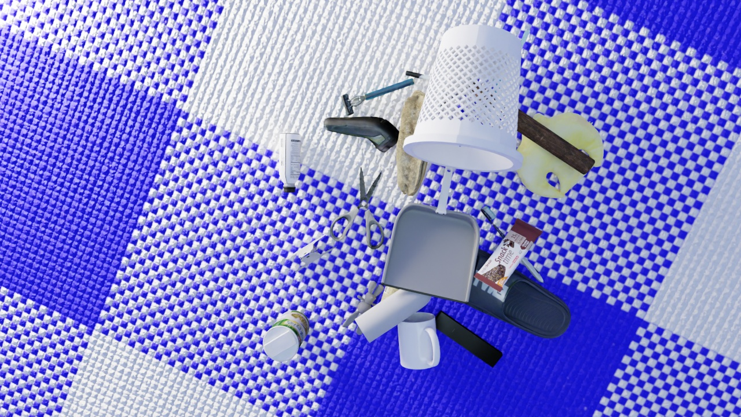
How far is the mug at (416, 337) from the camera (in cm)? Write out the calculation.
Edges: (418, 311), (418, 369)
Actual size across the line of sight ≈ 11.1 cm
Size in the image = 369 - 311 = 58 px
Focal length ≈ 530 px
Distance from the camera = focal length · actual size / size in the image = 530 · 11.1 / 58 = 101.4 cm
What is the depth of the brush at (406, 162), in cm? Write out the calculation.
Edges: (409, 96), (414, 195)
Actual size across the line of sight ≈ 18.3 cm
Size in the image = √((414 - 409)² + (195 - 96)²) = 99 px
Distance from the camera = focal length · actual size / size in the image = 530 · 18.3 / 99 = 98.0 cm
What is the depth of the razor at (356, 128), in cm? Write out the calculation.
Edges: (325, 118), (394, 145)
Actual size across the line of sight ≈ 14.2 cm
Size in the image = √((394 - 325)² + (145 - 118)²) = 74 px
Distance from the camera = focal length · actual size / size in the image = 530 · 14.2 / 74 = 101.7 cm
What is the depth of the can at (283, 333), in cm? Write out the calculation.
Edges: (303, 313), (269, 357)
Actual size across the line of sight ≈ 10.8 cm
Size in the image = √((303 - 269)² + (357 - 313)²) = 56 px
Distance from the camera = focal length · actual size / size in the image = 530 · 10.8 / 56 = 102.2 cm
